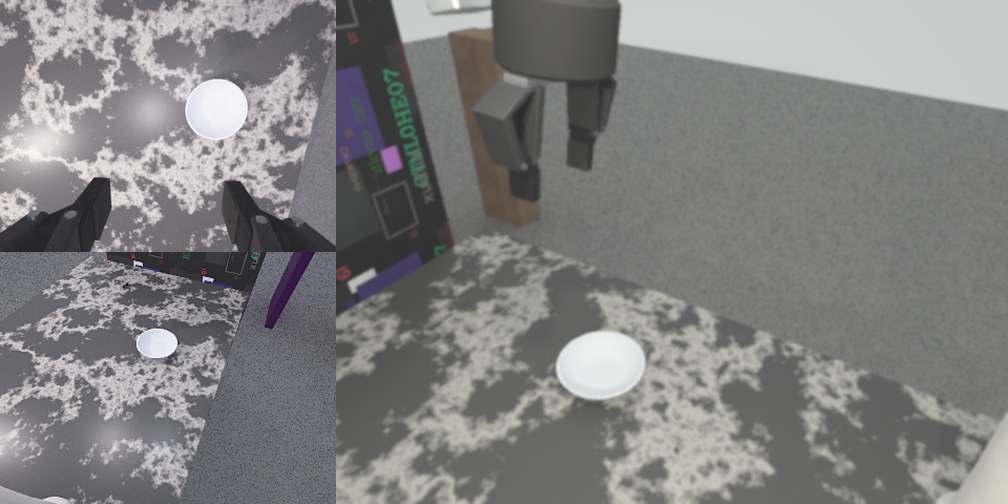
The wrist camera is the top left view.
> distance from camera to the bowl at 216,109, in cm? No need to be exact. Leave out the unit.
42
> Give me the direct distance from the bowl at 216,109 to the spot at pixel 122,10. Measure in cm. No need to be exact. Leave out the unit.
25
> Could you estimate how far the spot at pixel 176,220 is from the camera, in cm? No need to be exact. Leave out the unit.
49
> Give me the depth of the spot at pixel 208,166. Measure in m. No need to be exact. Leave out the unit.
0.45
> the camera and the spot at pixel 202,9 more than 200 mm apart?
Yes.
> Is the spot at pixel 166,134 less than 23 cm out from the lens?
No.
